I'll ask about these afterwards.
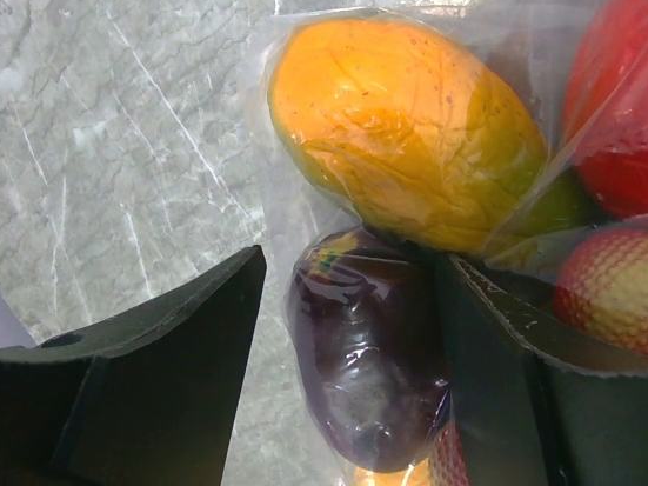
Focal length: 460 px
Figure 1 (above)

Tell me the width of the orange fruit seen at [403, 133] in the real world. 0.053 meters
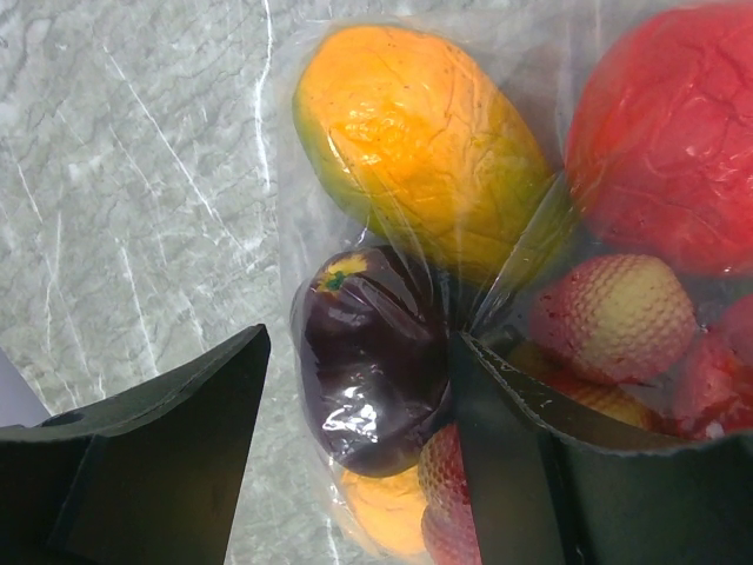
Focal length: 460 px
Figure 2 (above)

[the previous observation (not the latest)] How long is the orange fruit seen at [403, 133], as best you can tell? 0.082 meters
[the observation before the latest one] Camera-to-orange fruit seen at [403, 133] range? 0.123 meters
